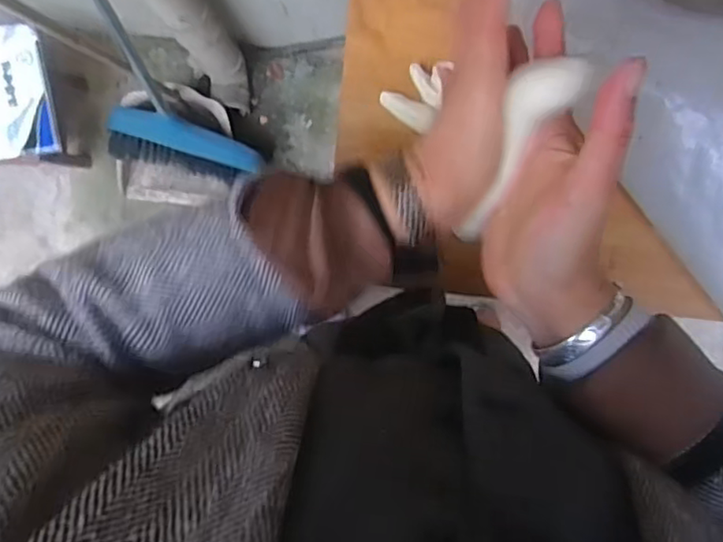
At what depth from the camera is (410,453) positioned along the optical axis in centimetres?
25.1

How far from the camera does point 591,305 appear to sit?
1.022ft

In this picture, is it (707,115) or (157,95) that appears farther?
(157,95)

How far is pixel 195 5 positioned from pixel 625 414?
3.355 ft

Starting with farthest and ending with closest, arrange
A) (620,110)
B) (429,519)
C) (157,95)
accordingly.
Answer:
(157,95), (620,110), (429,519)

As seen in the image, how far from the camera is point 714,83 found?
0.502m

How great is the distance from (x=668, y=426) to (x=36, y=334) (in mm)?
303

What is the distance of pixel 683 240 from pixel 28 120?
44.91 inches

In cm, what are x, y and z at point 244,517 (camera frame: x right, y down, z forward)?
(-3.6, 7.8, 20.0)

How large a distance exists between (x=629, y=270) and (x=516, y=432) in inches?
14.94

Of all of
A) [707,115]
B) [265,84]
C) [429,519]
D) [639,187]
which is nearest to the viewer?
[429,519]

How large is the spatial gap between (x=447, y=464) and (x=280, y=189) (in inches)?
6.35

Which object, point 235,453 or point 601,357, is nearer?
point 235,453

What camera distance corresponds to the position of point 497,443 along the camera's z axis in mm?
271

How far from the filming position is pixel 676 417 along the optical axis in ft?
0.979

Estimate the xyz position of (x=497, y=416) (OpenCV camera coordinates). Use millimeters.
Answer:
(65, 69, 290)

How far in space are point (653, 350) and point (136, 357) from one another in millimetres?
256

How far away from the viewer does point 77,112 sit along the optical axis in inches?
57.75

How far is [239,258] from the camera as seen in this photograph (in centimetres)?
31.8

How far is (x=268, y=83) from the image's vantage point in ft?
4.745

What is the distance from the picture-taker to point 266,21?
1239 millimetres

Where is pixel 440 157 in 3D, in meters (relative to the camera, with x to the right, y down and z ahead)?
(0.042, -0.059, 0.330)

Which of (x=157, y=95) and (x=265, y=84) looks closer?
(x=157, y=95)
